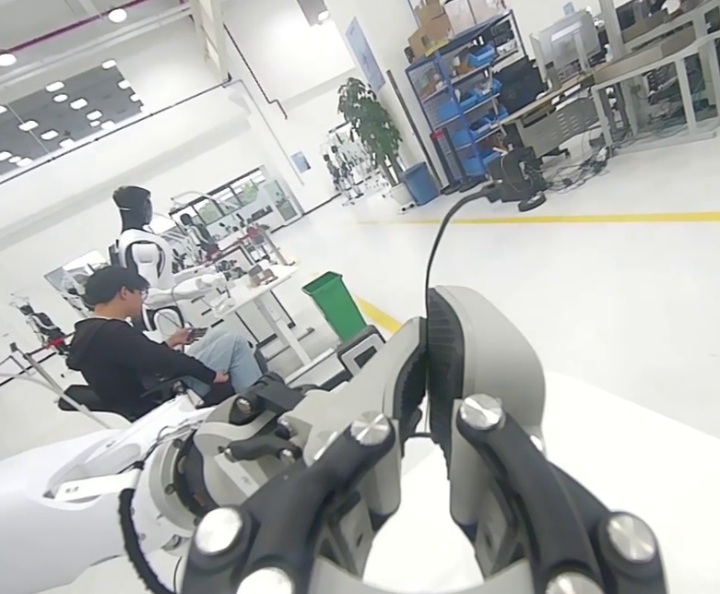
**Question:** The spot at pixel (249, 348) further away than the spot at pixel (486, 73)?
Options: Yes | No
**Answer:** No

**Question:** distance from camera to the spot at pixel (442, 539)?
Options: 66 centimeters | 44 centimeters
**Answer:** 44 centimeters

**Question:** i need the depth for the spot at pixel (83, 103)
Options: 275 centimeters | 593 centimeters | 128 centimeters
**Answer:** 593 centimeters

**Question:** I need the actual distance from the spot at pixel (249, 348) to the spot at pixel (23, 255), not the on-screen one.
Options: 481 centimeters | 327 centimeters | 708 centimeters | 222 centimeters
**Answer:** 481 centimeters

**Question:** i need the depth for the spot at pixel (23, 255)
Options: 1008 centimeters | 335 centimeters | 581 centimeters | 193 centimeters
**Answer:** 581 centimeters

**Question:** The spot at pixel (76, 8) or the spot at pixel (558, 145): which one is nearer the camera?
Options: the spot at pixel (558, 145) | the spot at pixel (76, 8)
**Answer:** the spot at pixel (558, 145)

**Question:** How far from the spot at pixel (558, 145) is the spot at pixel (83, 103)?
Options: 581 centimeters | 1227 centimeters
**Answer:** 581 centimeters

